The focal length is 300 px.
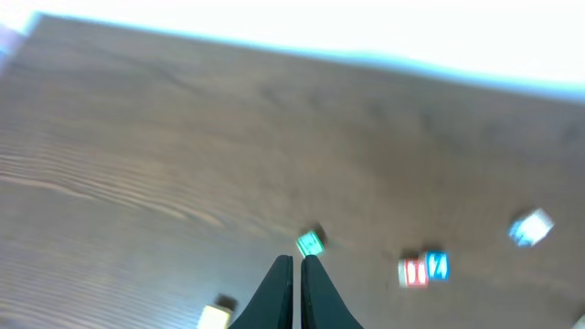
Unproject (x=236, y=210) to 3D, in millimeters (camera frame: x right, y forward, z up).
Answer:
(-92, 463, -71)

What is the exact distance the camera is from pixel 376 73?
0.54m

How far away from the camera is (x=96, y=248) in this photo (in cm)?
44.8

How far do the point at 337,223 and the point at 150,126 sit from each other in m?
0.36

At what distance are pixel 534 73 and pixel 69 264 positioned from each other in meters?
0.84

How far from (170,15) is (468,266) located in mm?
676

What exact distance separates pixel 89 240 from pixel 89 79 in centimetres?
30.0

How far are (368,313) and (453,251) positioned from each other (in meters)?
0.16

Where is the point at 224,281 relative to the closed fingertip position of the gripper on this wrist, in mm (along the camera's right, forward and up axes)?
(-102, 335, -135)

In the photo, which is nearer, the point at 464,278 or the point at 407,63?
the point at 464,278

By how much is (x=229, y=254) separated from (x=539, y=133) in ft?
1.80

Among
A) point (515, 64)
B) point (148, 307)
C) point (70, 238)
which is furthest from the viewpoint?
point (515, 64)

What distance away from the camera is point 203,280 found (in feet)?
1.41

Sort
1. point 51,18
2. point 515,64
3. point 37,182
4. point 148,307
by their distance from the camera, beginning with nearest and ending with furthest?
point 148,307
point 37,182
point 515,64
point 51,18

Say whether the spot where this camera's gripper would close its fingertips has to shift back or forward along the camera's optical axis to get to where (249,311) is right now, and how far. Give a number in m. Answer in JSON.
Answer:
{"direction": "back", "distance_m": 0.035}

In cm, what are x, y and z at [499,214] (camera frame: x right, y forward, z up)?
(31.6, 45.5, -7.6)

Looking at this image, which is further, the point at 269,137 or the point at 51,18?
the point at 51,18

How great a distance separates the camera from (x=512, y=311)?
16.22 inches

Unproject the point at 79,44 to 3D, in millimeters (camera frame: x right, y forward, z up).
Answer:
(-420, 573, 236)

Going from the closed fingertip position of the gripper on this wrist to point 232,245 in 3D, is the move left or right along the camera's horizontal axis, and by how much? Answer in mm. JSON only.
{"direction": "left", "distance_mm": 93}

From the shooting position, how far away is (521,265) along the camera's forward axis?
43.1 cm

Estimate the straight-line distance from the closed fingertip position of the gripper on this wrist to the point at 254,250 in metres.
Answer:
0.37

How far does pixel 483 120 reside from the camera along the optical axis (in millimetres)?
507

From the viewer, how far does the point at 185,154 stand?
1.623 feet

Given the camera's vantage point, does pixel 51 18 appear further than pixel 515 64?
Yes

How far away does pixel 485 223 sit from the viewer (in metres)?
0.45

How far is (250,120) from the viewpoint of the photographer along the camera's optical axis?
51.4 cm
